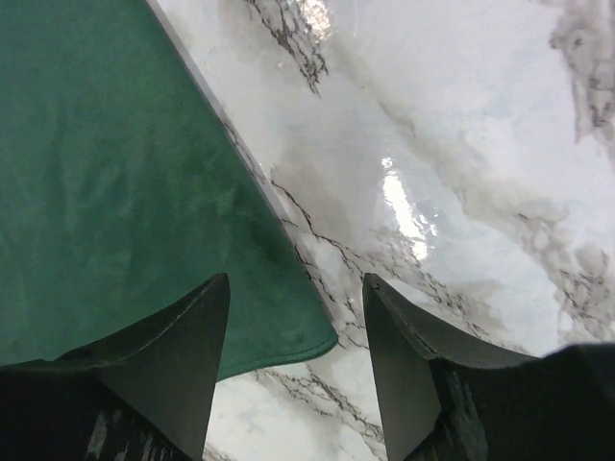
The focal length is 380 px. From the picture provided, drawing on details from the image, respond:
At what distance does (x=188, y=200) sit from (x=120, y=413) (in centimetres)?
13.4

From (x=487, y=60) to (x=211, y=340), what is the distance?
157mm

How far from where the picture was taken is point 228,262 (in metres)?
0.20

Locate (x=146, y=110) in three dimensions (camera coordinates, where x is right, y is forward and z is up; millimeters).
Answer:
(-75, 173, 56)

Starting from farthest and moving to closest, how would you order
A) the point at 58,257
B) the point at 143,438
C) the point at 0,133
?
the point at 58,257
the point at 0,133
the point at 143,438

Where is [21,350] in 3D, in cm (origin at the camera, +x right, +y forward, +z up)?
(-17.9, 23.1, -7.3)

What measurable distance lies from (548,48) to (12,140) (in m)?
0.25

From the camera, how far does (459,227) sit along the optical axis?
0.19 metres

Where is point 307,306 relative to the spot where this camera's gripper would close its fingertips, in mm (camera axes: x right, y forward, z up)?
(5, 57, -21)

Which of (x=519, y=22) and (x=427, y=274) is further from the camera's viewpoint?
(x=427, y=274)

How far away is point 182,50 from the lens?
0.16 metres

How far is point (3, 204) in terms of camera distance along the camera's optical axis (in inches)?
7.63

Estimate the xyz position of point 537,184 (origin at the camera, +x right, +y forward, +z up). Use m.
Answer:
(0.108, 0.178, 0.023)

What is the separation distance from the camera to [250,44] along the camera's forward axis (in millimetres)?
161

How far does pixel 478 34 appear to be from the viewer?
0.15 metres

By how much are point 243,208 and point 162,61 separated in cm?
7.4

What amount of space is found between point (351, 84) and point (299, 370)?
0.16 m

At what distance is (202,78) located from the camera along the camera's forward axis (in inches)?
6.57

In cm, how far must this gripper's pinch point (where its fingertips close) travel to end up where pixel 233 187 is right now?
6.2

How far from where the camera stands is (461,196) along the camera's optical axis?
0.18 meters

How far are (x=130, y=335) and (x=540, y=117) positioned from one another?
18.1cm

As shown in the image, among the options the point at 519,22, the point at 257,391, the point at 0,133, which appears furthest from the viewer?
the point at 257,391

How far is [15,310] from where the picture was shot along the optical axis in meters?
0.22

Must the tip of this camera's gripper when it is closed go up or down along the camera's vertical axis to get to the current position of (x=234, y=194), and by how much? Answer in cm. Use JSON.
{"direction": "up", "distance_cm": 3.8}

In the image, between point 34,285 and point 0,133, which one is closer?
point 0,133

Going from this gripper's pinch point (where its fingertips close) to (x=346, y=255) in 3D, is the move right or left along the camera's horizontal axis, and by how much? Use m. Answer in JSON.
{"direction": "right", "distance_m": 0.025}

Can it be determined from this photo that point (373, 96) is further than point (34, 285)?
No
